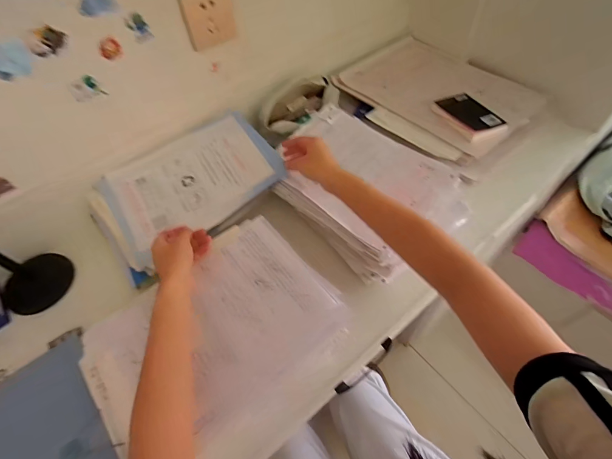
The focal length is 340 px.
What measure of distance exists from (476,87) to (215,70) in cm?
56.0

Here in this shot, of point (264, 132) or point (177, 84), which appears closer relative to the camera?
point (177, 84)

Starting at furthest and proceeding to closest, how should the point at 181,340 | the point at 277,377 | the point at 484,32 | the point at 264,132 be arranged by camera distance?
the point at 484,32 > the point at 264,132 > the point at 277,377 > the point at 181,340

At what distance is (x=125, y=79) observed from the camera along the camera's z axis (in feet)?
1.806

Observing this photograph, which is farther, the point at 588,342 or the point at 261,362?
the point at 588,342

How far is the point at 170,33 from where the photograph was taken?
55.8 cm

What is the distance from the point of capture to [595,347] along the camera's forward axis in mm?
1002

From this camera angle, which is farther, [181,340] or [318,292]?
[318,292]

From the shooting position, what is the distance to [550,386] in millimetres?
239

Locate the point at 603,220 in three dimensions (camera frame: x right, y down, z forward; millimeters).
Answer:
(770, -24, 879)

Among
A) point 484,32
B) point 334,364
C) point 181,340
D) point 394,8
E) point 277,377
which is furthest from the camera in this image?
point 394,8

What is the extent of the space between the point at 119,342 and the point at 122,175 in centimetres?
29.9

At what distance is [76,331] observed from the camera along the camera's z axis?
54.0 centimetres

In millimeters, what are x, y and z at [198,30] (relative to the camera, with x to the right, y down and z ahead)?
(-182, -337, 575)

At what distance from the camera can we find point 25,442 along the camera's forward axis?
41.4 cm

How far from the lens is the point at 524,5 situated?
0.732 metres

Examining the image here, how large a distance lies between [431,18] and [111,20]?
2.555 ft

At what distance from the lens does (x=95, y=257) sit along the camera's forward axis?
0.611m

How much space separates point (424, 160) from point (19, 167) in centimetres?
65.5

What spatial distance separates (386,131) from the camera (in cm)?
67.6

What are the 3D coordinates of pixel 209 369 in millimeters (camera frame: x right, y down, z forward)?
(-120, 175, 424)

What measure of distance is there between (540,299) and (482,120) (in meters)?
0.681

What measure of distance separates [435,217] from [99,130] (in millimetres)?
570
